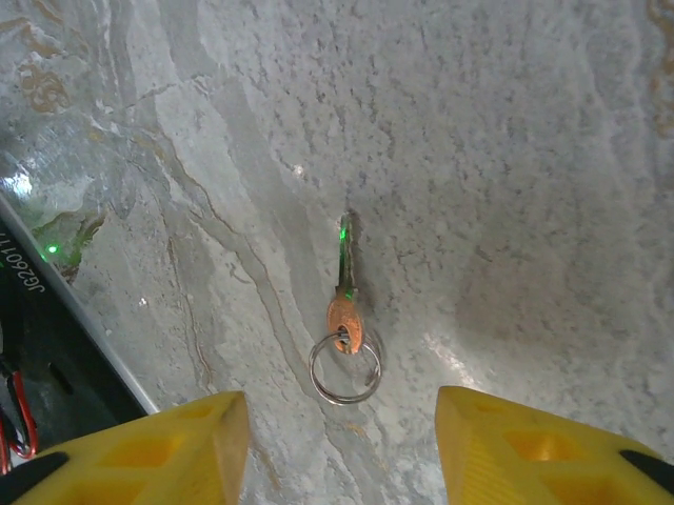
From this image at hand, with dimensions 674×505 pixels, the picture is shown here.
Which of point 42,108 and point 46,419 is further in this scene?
point 46,419

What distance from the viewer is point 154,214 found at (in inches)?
5.48

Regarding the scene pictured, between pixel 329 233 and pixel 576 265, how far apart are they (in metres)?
0.062

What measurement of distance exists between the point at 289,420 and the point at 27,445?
0.136 metres

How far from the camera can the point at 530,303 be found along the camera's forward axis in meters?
0.101

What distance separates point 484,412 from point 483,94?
0.068 metres

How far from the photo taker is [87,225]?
15.3 centimetres

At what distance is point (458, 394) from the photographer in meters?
0.085

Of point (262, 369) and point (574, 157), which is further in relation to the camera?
point (262, 369)

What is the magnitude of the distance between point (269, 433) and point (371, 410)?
4.3 centimetres

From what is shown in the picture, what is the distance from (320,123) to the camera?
0.109 m

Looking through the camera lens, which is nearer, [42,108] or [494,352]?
[494,352]

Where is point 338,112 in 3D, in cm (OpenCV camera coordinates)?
(0.0, -3.7, 10.6)

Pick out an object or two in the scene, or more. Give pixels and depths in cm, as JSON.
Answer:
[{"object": "key", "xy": [343, 289], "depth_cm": 11.7}]

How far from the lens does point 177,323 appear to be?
149 mm

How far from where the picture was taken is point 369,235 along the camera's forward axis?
11.2 cm

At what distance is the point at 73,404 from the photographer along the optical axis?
17.2 centimetres

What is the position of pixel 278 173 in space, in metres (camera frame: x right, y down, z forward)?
(-0.017, -0.023, 0.118)
